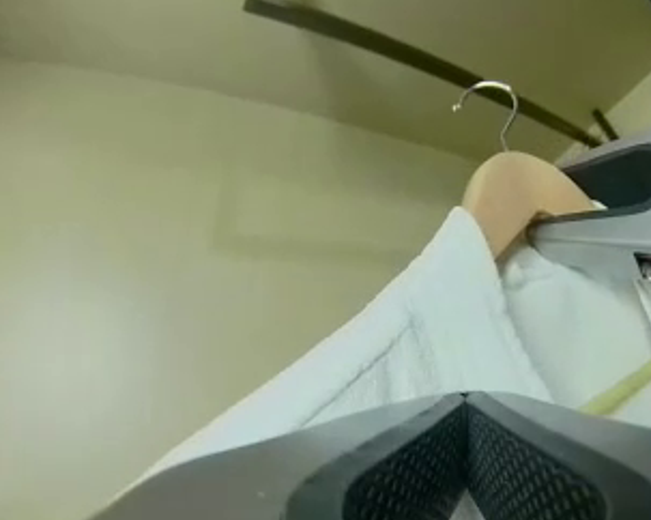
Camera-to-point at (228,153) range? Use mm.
roughly 549 millimeters
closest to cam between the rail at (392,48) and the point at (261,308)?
the rail at (392,48)
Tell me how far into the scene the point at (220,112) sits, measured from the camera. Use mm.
roughly 585 millimeters
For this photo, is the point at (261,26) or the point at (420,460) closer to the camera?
the point at (420,460)
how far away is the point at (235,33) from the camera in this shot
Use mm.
roughly 498 millimeters
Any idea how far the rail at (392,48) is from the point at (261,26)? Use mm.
roughly 289 millimeters
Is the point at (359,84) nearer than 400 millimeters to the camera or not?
nope
